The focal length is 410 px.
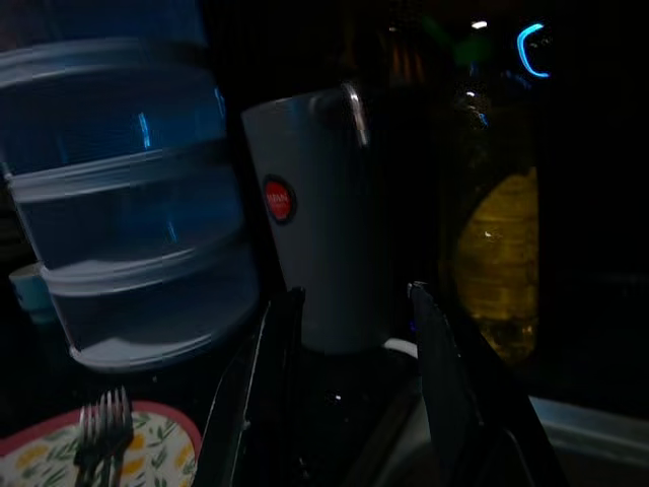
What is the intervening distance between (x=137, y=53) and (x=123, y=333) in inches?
12.08

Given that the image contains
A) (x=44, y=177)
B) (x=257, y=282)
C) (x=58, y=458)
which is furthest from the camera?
(x=257, y=282)

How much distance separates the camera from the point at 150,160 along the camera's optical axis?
403 millimetres

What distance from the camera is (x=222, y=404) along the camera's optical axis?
68 mm

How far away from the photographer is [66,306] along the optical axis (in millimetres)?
443

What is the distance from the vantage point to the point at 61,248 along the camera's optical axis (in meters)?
0.448

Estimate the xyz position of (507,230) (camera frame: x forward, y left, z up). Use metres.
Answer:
(0.336, -0.150, 0.002)

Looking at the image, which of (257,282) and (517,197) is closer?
(517,197)

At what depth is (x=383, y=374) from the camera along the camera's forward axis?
0.362 meters

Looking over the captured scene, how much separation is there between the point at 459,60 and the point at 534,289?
0.630 ft

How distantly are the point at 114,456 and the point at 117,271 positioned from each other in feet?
0.641

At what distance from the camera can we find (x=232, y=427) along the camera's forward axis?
64 mm

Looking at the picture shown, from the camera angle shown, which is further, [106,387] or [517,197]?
[106,387]

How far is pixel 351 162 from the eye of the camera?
1.143ft

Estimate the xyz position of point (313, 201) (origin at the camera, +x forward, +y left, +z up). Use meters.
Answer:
(0.355, 0.009, 0.027)

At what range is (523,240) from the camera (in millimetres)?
330

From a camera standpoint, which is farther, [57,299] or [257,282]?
[257,282]

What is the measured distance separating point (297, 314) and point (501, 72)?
0.294 metres

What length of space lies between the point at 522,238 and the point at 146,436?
1.066 feet

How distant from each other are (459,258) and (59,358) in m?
0.460

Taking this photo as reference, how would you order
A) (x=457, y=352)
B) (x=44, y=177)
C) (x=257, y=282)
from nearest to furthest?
1. (x=457, y=352)
2. (x=44, y=177)
3. (x=257, y=282)

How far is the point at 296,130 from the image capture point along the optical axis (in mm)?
338

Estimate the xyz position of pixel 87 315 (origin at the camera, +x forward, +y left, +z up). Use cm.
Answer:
(45.7, 26.5, -9.2)
